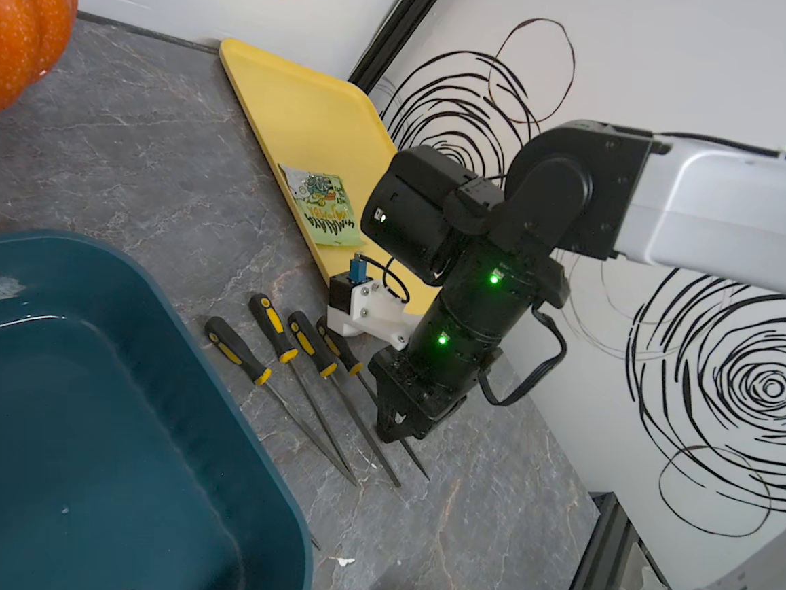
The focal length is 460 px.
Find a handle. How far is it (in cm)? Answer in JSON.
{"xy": [224, 337], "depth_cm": 35.2}
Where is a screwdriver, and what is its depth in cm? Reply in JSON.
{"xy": [301, 325], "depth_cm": 41.0}
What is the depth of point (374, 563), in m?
0.367
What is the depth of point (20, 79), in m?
0.279
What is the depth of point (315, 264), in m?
0.484
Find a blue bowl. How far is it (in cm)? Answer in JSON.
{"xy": [7, 456], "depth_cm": 24.4}
